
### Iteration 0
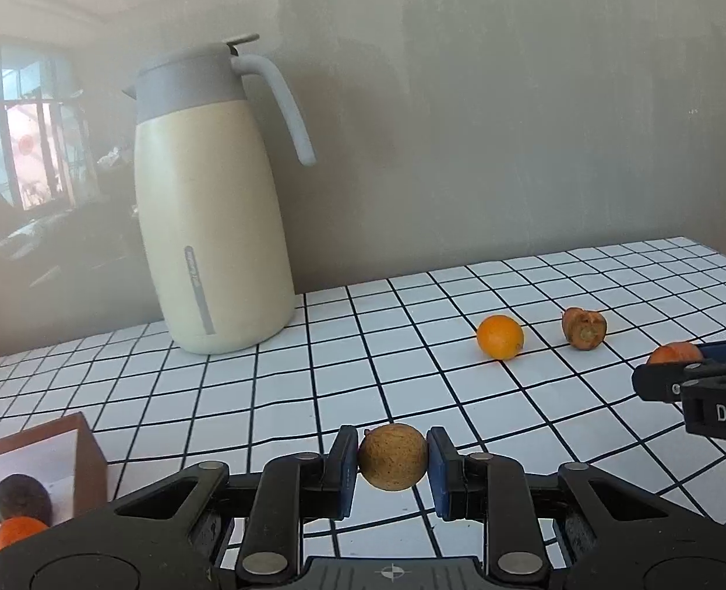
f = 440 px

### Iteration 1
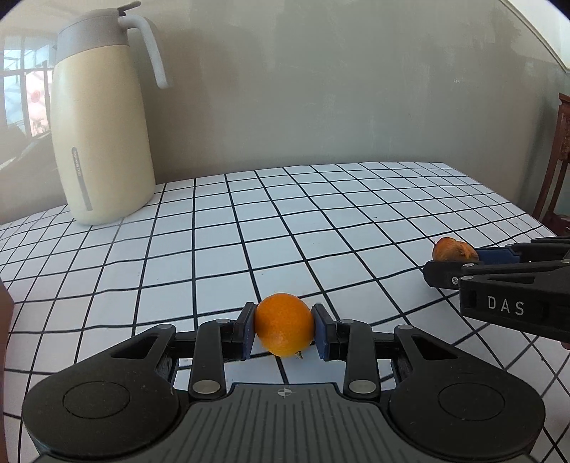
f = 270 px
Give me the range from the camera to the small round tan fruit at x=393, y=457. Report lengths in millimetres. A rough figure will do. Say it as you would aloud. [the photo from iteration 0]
One hundred twenty-four millimetres
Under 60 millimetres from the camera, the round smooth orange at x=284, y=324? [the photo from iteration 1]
No
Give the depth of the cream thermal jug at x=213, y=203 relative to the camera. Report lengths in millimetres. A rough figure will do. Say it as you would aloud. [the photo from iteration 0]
Three hundred thirty-two millimetres
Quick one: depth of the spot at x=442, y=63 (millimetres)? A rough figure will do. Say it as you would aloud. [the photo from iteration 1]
Three hundred ninety millimetres
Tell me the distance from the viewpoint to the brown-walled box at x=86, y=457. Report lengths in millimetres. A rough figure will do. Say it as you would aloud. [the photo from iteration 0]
Two hundred fourteen millimetres
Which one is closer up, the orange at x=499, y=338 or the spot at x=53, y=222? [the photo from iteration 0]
The orange at x=499, y=338
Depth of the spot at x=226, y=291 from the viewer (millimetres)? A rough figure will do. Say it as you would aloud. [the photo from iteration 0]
Three hundred fifty-three millimetres
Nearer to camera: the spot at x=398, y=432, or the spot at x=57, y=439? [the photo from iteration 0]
The spot at x=398, y=432
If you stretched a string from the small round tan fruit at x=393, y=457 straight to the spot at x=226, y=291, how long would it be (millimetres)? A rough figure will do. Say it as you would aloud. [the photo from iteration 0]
Two hundred sixty-six millimetres
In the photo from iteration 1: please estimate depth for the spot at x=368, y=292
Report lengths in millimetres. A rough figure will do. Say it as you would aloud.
One hundred ninety-four millimetres
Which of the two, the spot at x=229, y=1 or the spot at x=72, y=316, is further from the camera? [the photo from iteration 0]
The spot at x=72, y=316
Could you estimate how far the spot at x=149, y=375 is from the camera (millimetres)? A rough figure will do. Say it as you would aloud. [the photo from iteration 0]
Three hundred fifty-nine millimetres
